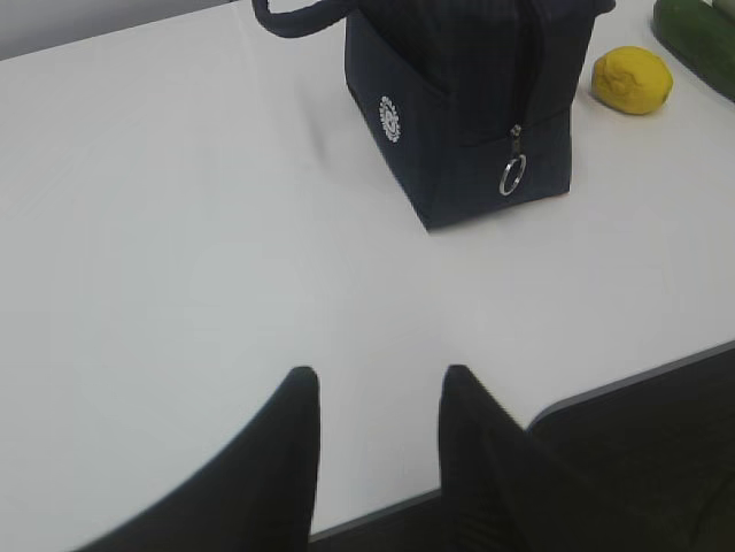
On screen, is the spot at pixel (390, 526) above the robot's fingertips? no
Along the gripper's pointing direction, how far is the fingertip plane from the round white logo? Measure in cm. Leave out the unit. 34.8
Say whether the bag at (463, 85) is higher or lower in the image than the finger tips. higher
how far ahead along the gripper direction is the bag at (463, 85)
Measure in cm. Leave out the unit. 26.5
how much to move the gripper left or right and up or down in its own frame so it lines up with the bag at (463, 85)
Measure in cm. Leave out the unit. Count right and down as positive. +5.5, -4.6
